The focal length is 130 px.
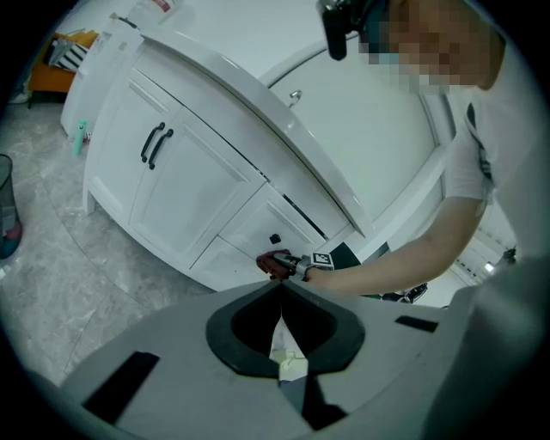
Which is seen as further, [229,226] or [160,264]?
[160,264]

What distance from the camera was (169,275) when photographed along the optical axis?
0.47 m

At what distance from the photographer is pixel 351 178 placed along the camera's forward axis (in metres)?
0.93

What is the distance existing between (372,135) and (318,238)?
41.00 inches

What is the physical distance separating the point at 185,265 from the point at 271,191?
410mm

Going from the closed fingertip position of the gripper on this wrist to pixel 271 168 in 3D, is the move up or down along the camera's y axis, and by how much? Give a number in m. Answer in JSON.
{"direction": "up", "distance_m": 0.177}

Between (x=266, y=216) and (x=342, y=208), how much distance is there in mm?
220

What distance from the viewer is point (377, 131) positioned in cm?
77.8

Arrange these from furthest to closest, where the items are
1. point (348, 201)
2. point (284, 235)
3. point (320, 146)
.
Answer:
point (284, 235) → point (348, 201) → point (320, 146)

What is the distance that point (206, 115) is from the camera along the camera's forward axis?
224 mm

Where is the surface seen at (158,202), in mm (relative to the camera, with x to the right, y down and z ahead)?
(-339, -48, 295)

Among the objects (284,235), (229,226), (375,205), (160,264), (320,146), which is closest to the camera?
(320,146)

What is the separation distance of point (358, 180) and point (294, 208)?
0.90 m

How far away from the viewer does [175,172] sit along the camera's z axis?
27.0 cm

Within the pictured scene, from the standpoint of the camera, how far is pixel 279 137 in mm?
265

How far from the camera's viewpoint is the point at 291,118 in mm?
220

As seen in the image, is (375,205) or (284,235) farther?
(375,205)

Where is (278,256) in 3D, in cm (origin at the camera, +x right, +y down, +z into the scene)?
(0.7, 11.9, 40.1)

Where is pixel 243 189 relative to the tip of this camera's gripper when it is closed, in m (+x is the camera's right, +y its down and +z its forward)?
(-0.091, -0.128, 0.206)

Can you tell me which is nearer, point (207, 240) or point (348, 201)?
point (348, 201)

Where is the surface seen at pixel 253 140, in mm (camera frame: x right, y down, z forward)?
(-54, -178, 265)

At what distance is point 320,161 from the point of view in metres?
0.26

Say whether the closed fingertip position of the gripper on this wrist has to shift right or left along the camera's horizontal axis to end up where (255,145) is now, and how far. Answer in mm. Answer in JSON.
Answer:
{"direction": "left", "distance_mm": 56}

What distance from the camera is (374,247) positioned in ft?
3.66

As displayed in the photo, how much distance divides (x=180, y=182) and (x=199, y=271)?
322 millimetres

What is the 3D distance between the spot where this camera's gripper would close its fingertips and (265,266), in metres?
0.32

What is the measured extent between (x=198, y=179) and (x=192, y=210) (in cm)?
9.2
